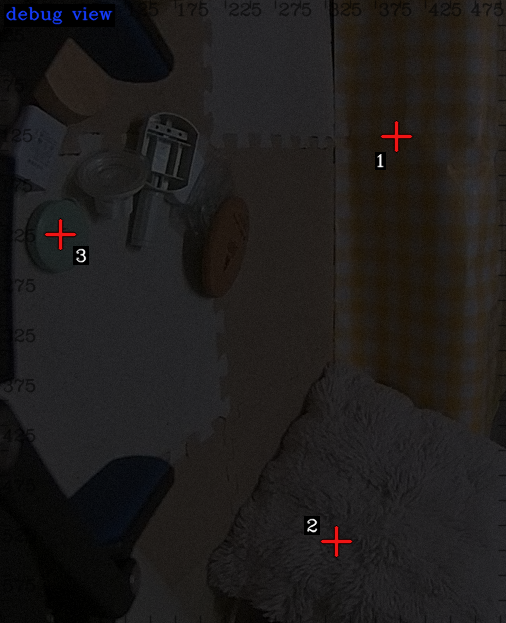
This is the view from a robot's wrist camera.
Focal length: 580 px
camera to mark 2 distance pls Approximately 59.3 cm.
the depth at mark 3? Estimated at 38.1 cm.
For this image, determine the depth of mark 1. It's 70.9 cm away.
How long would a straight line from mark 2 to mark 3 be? Around 43.1 cm.
